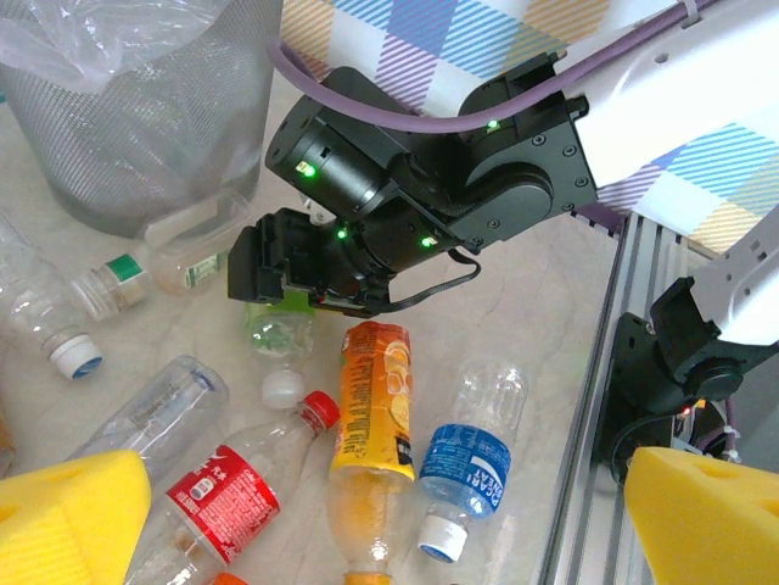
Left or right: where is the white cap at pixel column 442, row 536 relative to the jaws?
Right.
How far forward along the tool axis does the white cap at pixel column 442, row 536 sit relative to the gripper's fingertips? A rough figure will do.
0.16 metres.
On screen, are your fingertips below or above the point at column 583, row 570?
Above.
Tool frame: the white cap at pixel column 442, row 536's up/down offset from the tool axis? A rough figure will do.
Down: 0.22 metres.
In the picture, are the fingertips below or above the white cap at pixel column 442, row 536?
Above.
